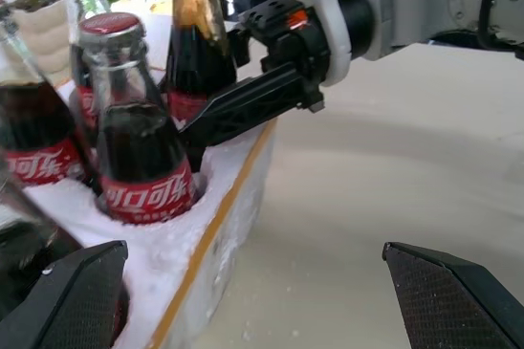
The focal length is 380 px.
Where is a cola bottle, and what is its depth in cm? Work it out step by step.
Pixel: (146, 176)
Edges: (116, 13), (154, 221)
Size in the image = sqrt((154 - 116)^2 + (221 - 13)^2) = 211 px
Physical size ≈ 9.9 cm
Depth = focal length * physical size / size in the image = 380 * 9.9 / 211 = 17.8 cm
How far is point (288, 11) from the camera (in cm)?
21.5
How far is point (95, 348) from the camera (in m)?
0.078
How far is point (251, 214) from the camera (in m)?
0.298
